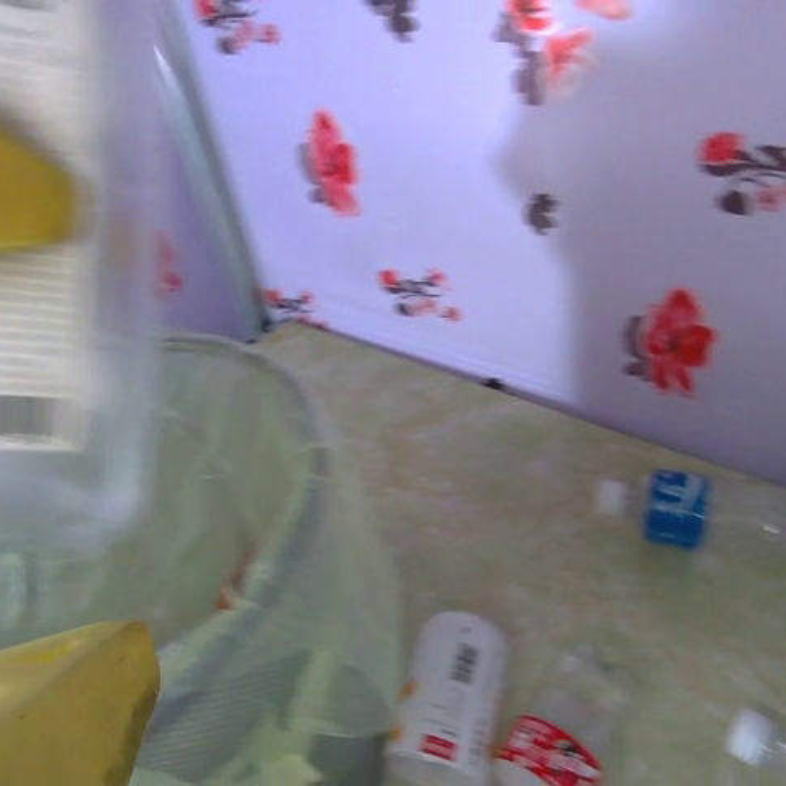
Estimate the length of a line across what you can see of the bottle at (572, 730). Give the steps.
Physical size ≈ 5.7 cm
Edges: (532, 707), (610, 752)
Apparent size = √((610 - 532)² + (752 - 707)²) = 90 px
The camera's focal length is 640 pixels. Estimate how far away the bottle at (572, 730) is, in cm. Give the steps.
Depth = focal length × physical size / apparent size = 640 × 5.7 / 90 = 40.5 cm
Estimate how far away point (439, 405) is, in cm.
74.4
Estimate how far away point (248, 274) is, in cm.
91.1
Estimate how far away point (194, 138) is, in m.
0.787
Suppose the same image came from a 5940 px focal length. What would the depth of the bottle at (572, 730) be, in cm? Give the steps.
Depth = focal length × physical size / apparent size = 5940 × 5.7 / 90 = 376.2 cm
